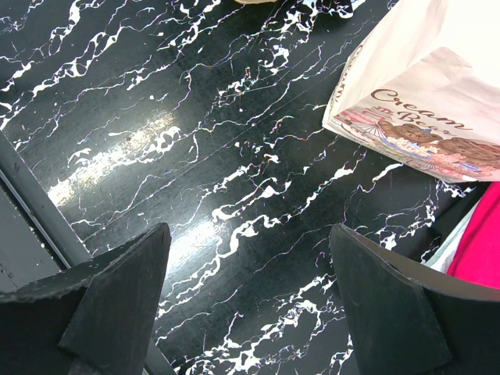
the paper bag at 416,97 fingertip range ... 18.6 centimetres
